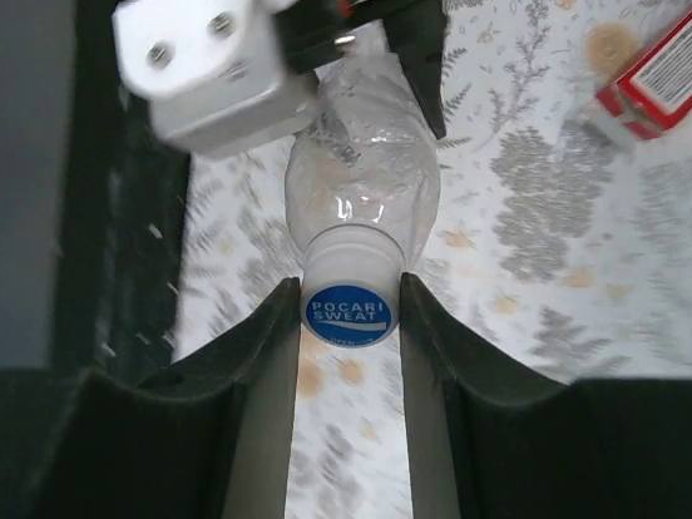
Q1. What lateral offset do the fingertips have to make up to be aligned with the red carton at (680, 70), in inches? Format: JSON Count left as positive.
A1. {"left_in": -8.7}

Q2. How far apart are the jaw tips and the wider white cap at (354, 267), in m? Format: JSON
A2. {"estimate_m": 0.012}

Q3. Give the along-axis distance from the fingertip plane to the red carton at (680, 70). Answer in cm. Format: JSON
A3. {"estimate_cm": 21.2}

